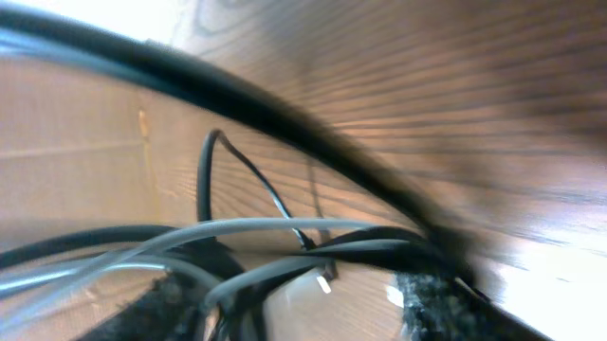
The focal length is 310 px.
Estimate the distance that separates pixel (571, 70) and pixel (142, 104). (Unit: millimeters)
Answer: Approx. 869 mm.
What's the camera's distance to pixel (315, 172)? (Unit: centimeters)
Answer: Approx. 23.4 cm.
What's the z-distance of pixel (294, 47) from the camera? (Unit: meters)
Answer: Approx. 0.232 m.
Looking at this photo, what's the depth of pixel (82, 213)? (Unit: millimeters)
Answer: Approx. 757 mm.
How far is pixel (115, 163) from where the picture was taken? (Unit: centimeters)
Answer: Approx. 79.2 cm.
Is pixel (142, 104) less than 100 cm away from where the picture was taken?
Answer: Yes.
